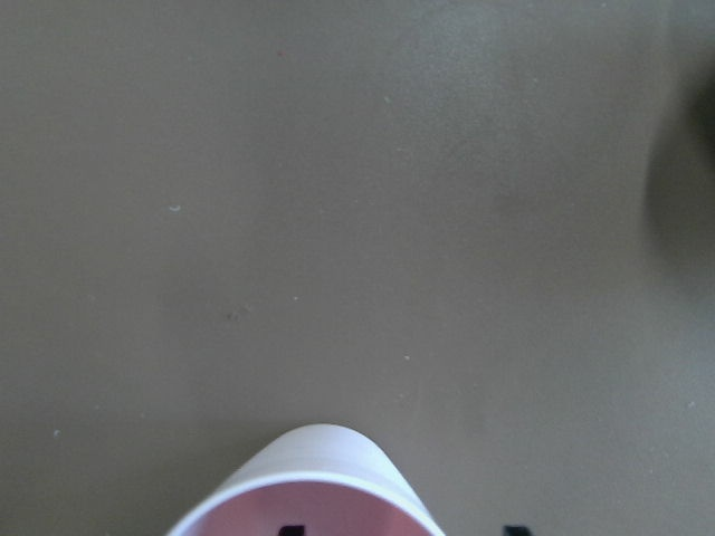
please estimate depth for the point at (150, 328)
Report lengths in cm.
19 cm.
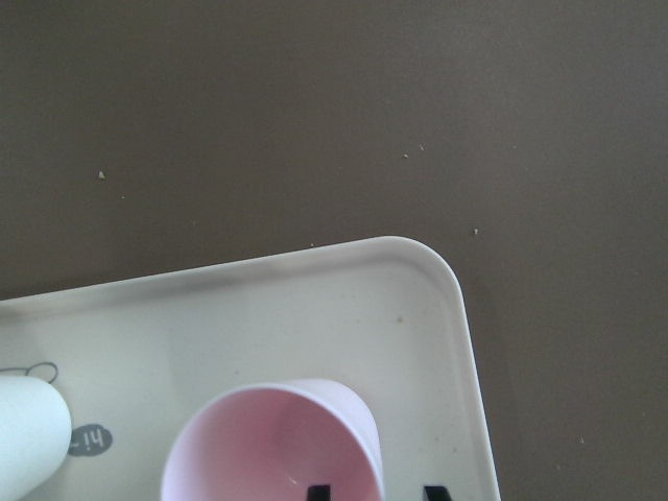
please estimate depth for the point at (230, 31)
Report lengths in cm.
28 cm.
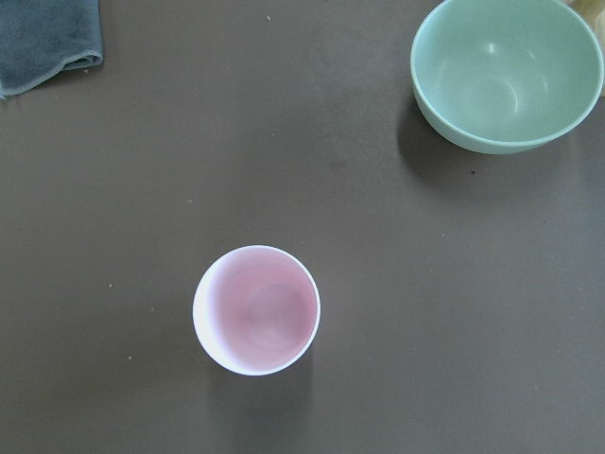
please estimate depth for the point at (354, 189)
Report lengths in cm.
36 cm.
